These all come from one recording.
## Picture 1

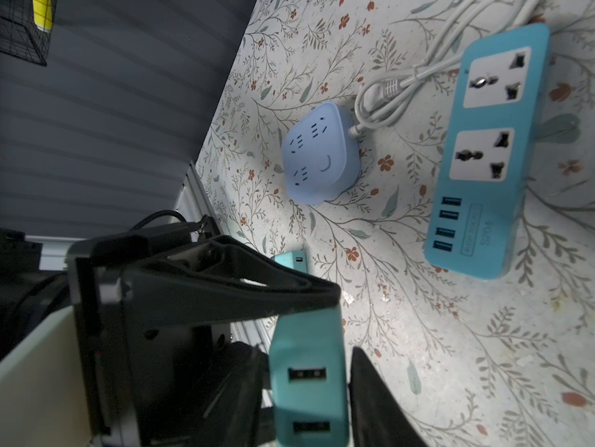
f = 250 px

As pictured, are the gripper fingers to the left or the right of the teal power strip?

left

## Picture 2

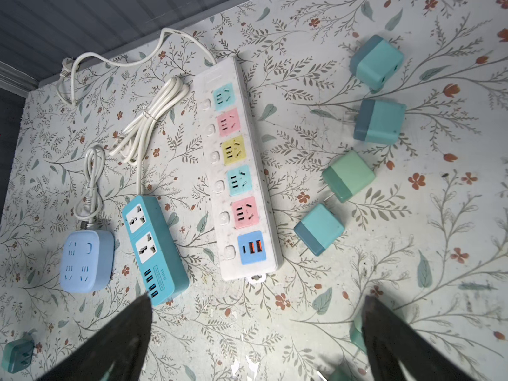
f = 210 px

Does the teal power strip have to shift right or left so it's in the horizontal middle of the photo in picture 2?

right

